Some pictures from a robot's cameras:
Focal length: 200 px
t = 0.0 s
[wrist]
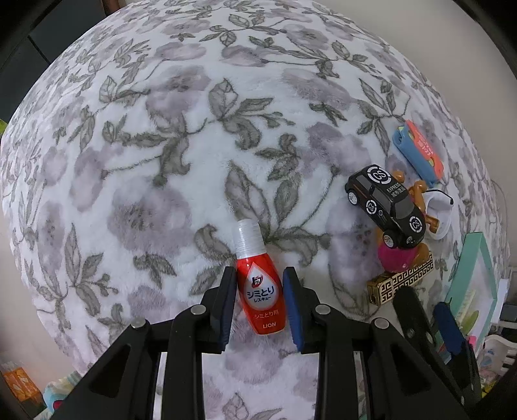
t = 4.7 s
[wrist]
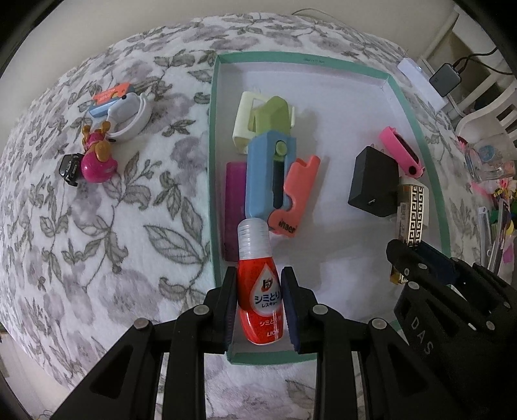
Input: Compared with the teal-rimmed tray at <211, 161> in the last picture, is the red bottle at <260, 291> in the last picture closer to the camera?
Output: Yes.
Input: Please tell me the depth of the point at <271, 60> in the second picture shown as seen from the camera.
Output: About 17.2 cm.
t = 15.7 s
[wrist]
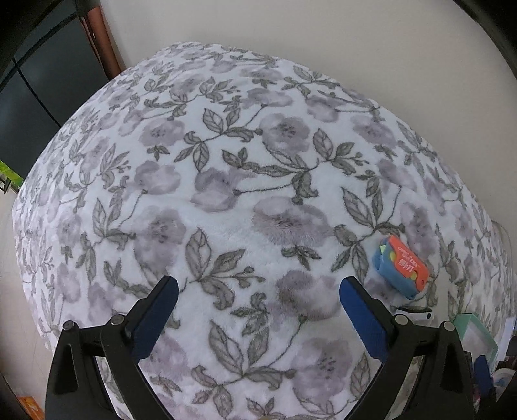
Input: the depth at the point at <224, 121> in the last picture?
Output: About 23.6 cm.
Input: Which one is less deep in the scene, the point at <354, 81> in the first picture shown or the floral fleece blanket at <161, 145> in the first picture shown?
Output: The floral fleece blanket at <161, 145> in the first picture shown.
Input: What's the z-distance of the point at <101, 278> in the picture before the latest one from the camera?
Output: About 14.7 cm.
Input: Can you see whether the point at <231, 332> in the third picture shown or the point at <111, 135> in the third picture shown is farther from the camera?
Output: The point at <111, 135> in the third picture shown.
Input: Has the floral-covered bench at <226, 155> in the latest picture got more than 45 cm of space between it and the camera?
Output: No.
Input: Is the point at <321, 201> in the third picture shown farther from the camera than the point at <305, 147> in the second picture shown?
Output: Yes.
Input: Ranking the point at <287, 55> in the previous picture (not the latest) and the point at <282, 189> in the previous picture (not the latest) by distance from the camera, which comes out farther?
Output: The point at <287, 55> in the previous picture (not the latest).
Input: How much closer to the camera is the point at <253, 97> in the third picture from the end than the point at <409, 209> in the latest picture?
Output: 4.5 cm.
